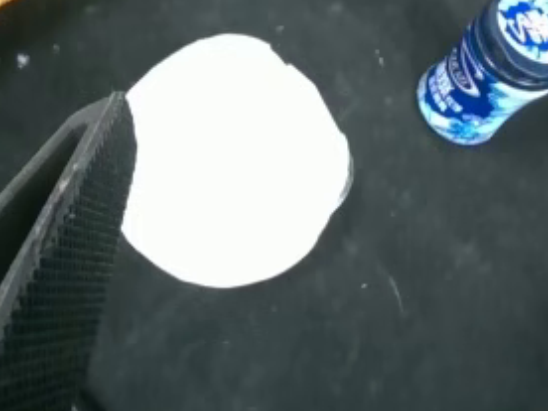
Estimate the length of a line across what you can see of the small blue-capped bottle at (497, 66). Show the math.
Real size ~ 4.2 cm
Endpoints: (465, 34), (531, 100)
Apparent size = sqrt((531 - 465)**2 + (100 - 34)**2) = 93 px
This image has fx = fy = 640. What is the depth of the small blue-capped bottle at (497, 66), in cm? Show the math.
Distance from the camera = focal length * real size / apparent size = 640 * 4.2 / 93 = 28.9 cm
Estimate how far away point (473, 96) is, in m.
0.305
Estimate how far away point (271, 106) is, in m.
0.281
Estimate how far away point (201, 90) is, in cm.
27.4
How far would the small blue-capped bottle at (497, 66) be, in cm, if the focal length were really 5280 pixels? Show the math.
Distance from the camera = focal length * real size / apparent size = 5280 * 4.2 / 93 = 238.5 cm
